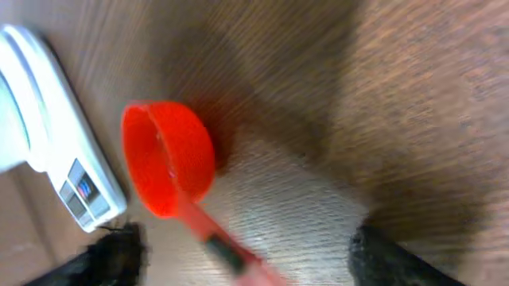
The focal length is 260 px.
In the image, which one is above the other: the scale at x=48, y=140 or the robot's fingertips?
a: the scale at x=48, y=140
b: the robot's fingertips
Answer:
a
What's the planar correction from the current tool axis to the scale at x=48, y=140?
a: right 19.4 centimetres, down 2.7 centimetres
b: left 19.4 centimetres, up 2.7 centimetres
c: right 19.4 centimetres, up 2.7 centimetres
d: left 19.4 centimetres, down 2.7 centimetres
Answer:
d
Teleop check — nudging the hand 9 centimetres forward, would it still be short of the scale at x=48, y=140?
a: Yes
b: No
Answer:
a
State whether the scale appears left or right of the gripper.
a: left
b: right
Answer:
a
